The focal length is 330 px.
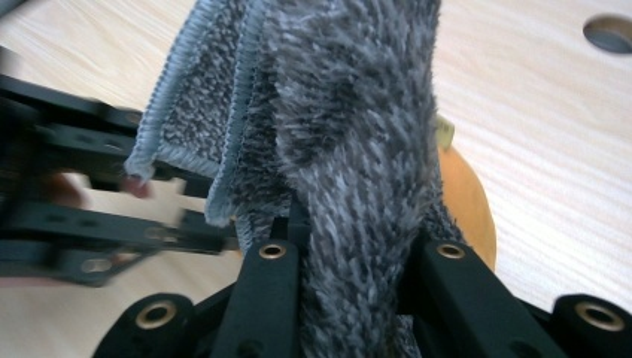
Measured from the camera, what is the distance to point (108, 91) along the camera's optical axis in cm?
30.6

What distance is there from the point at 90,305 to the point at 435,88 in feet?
0.997

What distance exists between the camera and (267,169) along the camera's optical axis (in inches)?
3.60

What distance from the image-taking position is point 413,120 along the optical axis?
0.217ft

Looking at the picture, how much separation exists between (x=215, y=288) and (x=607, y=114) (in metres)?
0.314

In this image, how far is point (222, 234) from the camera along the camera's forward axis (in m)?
0.136

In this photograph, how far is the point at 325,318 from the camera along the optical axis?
6.9 centimetres

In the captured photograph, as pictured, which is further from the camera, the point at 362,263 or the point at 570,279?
the point at 570,279

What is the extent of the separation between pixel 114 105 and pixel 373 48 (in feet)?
1.011

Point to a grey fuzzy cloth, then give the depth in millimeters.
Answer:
(351, 112), 70 millimeters

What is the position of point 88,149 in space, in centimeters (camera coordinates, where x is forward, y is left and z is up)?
(13.3, 9.4, 1.2)

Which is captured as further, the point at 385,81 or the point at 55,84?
the point at 55,84

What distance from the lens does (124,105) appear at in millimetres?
296

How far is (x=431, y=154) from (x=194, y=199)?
0.692ft

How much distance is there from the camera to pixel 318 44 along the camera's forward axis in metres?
0.067

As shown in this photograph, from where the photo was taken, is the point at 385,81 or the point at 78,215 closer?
the point at 385,81

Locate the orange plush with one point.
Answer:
(465, 202)

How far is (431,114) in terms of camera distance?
6.8 centimetres

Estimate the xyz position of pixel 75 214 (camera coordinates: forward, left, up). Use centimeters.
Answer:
(12.3, 9.2, -1.3)
